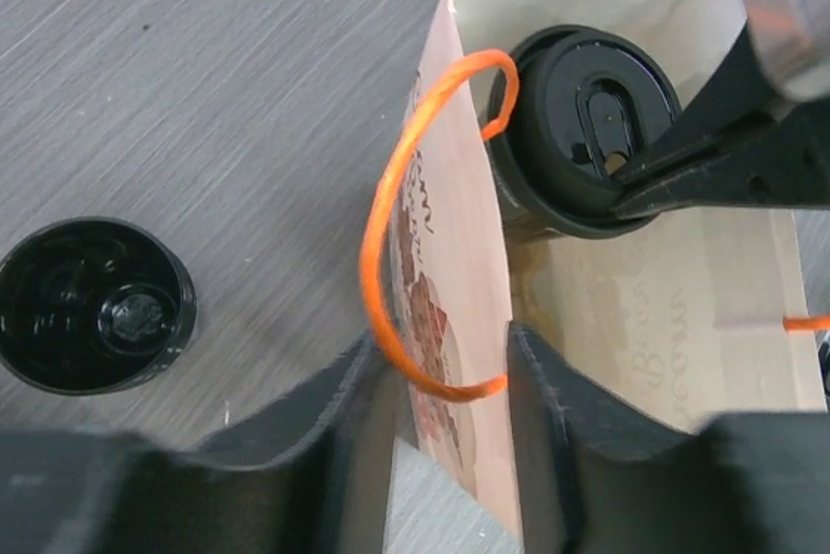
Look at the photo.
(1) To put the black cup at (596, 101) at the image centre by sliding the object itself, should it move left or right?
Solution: left
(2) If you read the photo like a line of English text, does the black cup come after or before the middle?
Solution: after
